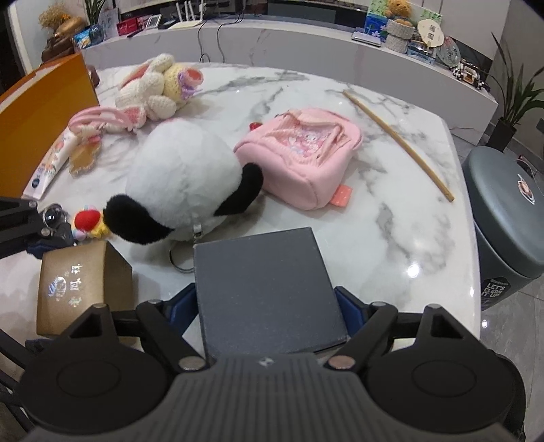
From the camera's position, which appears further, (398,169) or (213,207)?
(398,169)

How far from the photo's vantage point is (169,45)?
115.6 centimetres

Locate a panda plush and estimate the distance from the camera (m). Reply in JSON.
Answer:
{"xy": [184, 184], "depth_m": 0.142}

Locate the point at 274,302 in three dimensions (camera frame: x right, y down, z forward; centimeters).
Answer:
(0.3, 3.5, 11.9)

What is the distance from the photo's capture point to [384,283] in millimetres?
172

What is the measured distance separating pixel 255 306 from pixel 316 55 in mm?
1281

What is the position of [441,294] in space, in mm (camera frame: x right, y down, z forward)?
(139, 52, 166)

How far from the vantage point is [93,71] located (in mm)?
367

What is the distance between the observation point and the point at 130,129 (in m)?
0.253

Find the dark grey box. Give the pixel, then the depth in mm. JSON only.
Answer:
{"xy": [265, 289], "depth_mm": 123}

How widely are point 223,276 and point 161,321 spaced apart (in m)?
0.052

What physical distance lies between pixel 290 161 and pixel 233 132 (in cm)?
11.4

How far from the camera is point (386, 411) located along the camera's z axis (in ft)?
0.123

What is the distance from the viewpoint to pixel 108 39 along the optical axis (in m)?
1.246

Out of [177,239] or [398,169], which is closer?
[177,239]

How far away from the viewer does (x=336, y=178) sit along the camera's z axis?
190 millimetres

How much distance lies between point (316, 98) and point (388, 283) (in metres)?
0.268

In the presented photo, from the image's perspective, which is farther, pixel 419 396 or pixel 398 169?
pixel 398 169

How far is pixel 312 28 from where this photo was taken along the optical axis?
3.313 feet

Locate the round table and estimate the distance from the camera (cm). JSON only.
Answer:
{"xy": [401, 218], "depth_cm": 20.6}
